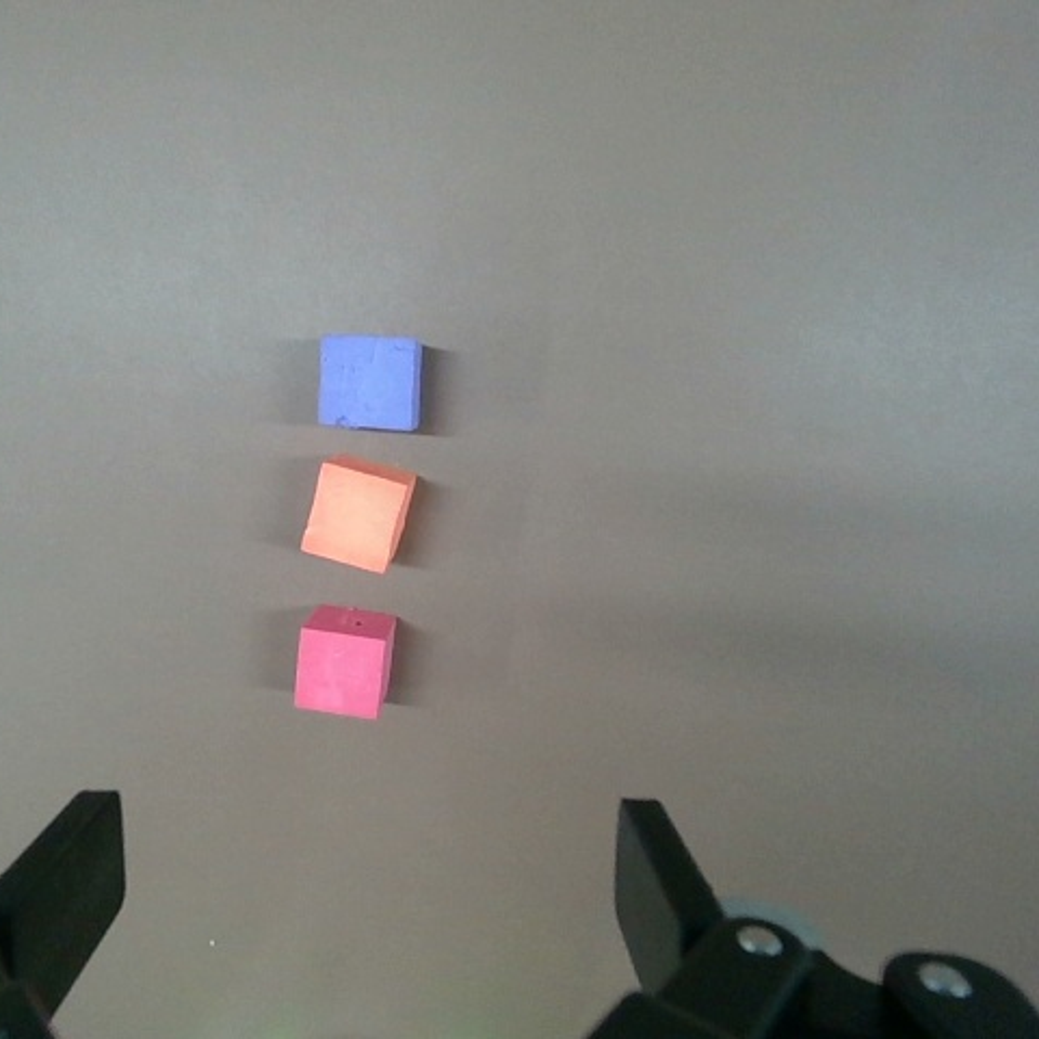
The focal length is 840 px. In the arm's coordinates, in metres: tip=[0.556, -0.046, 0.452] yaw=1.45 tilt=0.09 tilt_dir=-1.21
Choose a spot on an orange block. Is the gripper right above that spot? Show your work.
Orange block: at (362, 498)
Going straight down, the gripper lands at: (462, 531)
Error right in the picture ≈ -0.064 m
Error up in the picture ≈ 0.030 m
Picture right, in the arm's axes = (cos(yaw), sin(yaw)) = (cos(1.45), sin(1.45)) = (0.121, 0.993)
Picture up, in the arm's axes = (-sin(yaw), cos(yaw)) = (-0.993, 0.121)
Move = error right × picture right + error up × picture up = -0.064 × (0.121, 0.993) + 0.030 × (-0.993, 0.121) = (-0.038, -0.060) m
Target = tip + move = (0.556, -0.046) + (-0.038, -0.060) = (0.518, -0.106) m
Distance to move = √((-0.038)² + (-0.060)²) = 0.071 m
Lined up (within 0.02 m)? 0.071 ≥ 0.02, so no
